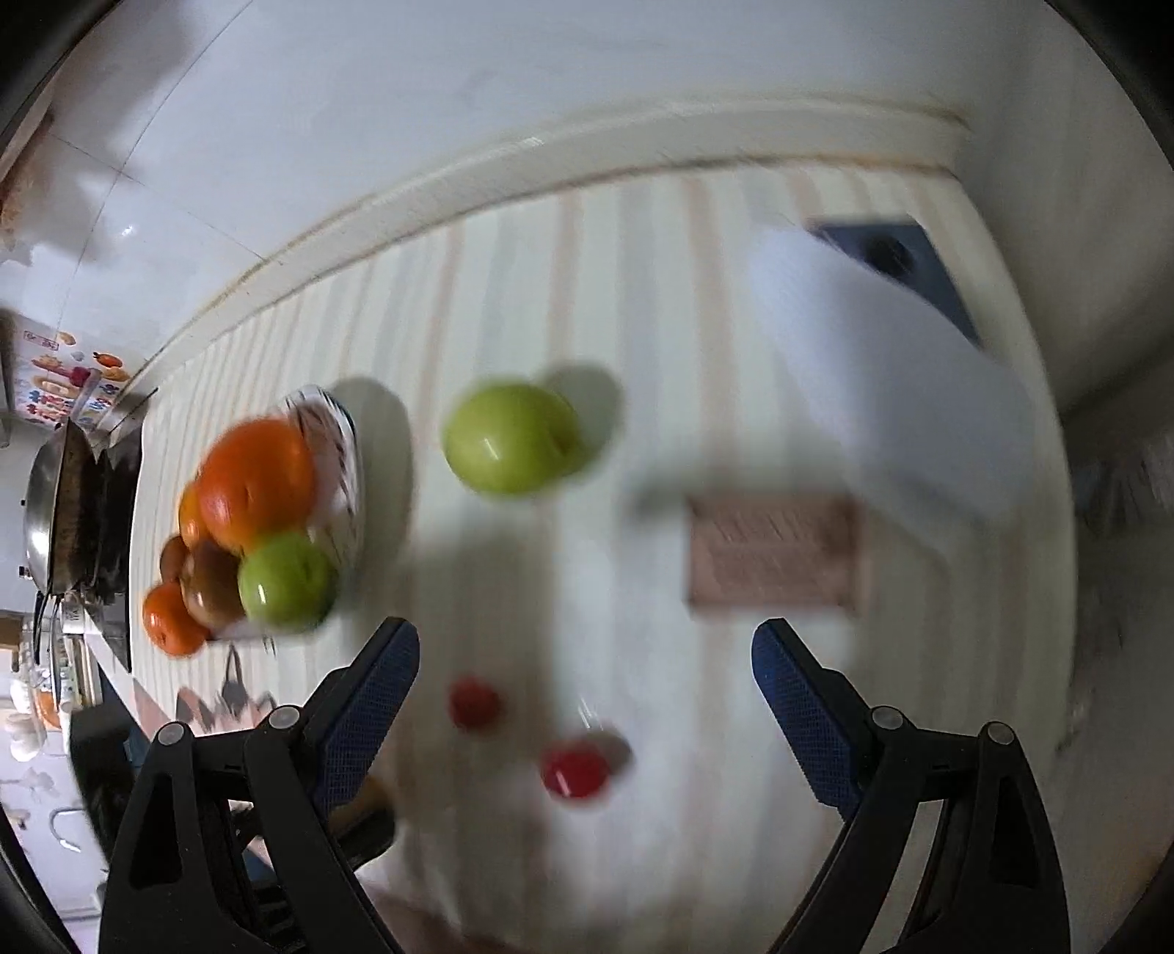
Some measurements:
How wide is the loose green apple at <511, 437> from the gripper's point of view?
1: 5.6 centimetres
2: 8.3 centimetres
3: 3.8 centimetres
1
